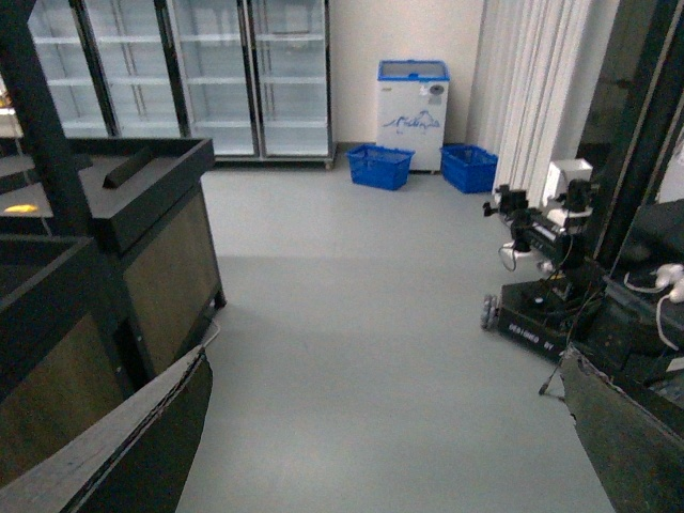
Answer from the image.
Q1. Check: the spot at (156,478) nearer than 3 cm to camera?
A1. no

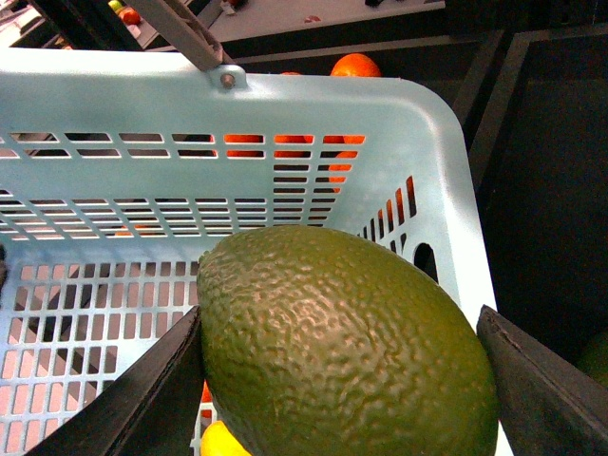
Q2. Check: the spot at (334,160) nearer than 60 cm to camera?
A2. yes

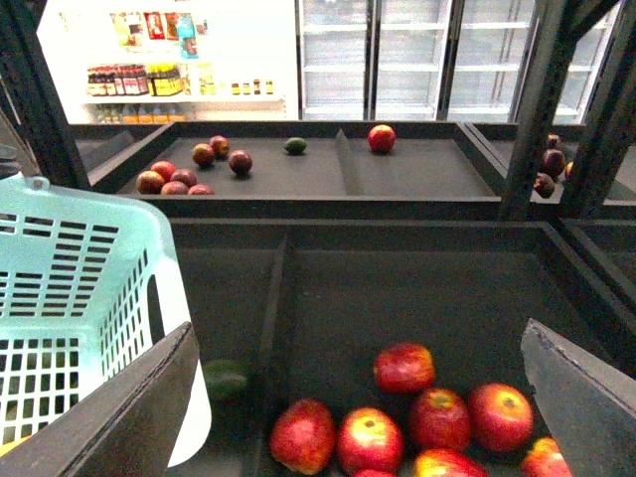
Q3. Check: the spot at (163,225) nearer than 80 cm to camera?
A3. yes

